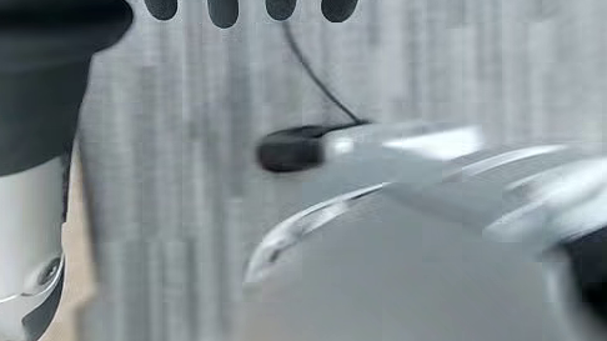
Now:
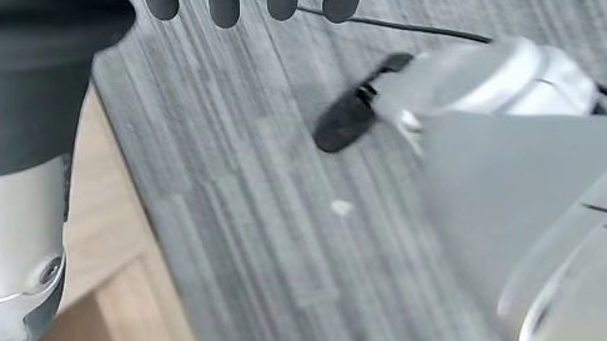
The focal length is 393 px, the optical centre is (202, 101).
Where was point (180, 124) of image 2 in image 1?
[147, 171]
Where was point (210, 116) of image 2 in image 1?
[182, 176]
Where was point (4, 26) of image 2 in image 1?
on the gripper
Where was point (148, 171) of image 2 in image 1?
[93, 207]
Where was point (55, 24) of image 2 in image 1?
on the gripper
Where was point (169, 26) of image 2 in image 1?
[173, 67]
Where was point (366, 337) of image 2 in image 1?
out of view
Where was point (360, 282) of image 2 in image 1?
out of view
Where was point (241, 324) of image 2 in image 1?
out of view
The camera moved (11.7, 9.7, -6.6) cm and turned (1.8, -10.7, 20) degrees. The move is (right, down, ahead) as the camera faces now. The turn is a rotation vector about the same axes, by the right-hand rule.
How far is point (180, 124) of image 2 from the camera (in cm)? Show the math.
Same point in image 1: (147, 171)
Lens distortion: small
Corrected for the turn = (147, 171) rotated by (-1.8, 10.7, -20) degrees = (249, 185)
Parallax in x = 249 - 180 = 69 px
Pixels from centre = 249 - 202 = 47 px
Depth = (focal length × move right - pixels from centre × move ahead) / parallax = (393 × 11.7 - 47 × (-6.6)) / 69 = (4598.1 - (-310.2)) / 69 = 4908.3 / 69 = 71.1 cm
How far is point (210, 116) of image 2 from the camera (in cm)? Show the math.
Same point in image 1: (182, 176)
Lens distortion: small
Corrected for the turn = (182, 176) rotated by (-1.8, 10.7, -20) degrees = (284, 179)
Parallax in x = 284 - 210 = 74 px
Pixels from centre = 284 - 202 = 82 px
Depth = (focal length × move right - pixels from centre × move ahead) / parallax = (393 × 11.7 - 82 × (-6.6)) / 74 = (4598.1 - (-541.2)) / 74 = 5139.3 / 74 = 69.5 cm
